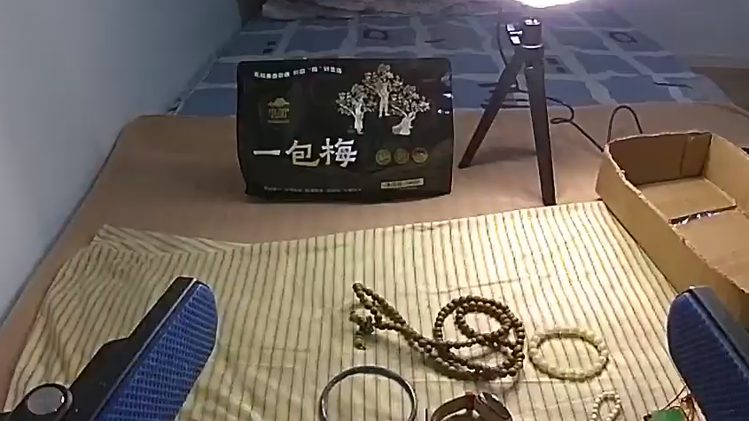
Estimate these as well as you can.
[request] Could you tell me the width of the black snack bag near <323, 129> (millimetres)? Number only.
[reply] 154
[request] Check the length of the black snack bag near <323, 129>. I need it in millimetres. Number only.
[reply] 233
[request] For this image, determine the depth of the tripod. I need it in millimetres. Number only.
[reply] 572
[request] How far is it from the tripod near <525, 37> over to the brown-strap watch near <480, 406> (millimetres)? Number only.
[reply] 376
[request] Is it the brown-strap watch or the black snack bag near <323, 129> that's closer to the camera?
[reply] brown-strap watch
